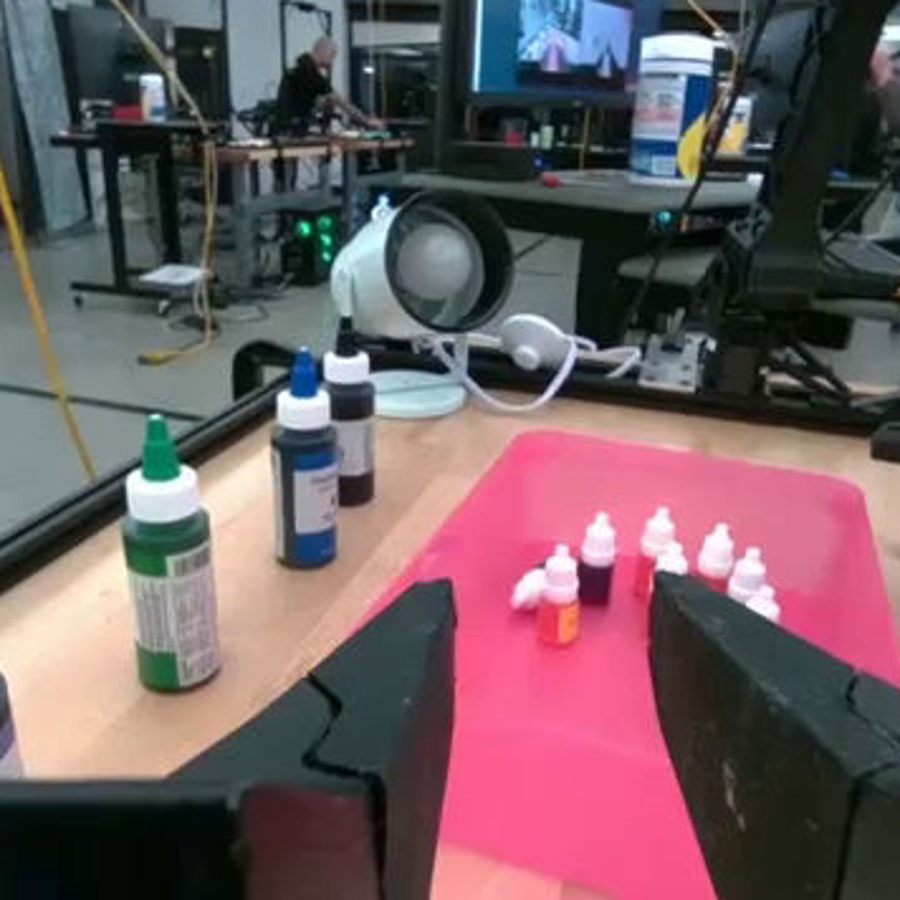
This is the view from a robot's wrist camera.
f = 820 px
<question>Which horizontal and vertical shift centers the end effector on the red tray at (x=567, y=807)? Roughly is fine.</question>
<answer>2 centimeters right and 14 centimeters down</answer>
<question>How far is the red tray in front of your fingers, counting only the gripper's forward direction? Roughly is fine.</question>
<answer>11 centimeters</answer>
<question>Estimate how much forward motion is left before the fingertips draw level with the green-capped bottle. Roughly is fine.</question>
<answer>19 centimeters</answer>
